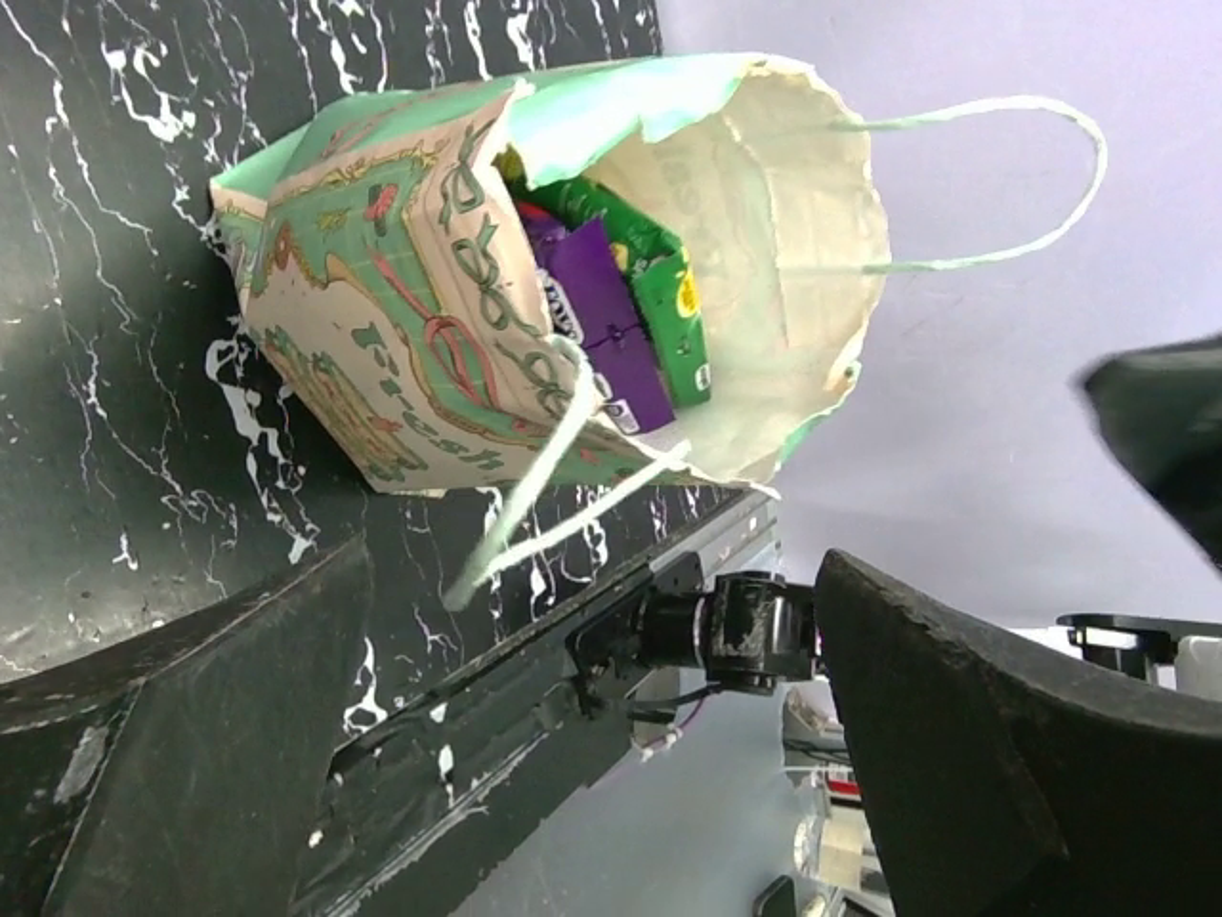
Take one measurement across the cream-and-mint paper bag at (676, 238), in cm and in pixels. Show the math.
True size ~ 16.5 cm
Opposite edges: (607, 64), (771, 476)
Size in the image = sqrt((771 - 607)**2 + (476 - 64)**2) = 443 px
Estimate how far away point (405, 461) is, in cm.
32.9
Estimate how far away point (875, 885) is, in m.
0.831
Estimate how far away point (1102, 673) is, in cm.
8.2
